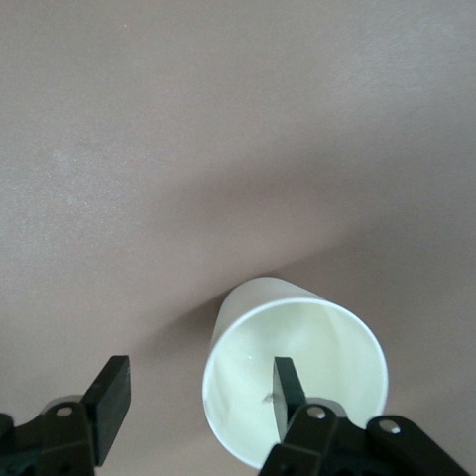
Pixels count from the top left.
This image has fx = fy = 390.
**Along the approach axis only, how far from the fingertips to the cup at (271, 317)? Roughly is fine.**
3 in ahead.

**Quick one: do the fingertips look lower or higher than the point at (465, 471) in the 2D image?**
In the 2D image, the fingertips appear higher than the point at (465, 471).

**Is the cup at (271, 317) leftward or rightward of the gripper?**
Easy: right.

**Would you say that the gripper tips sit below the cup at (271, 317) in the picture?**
Yes.

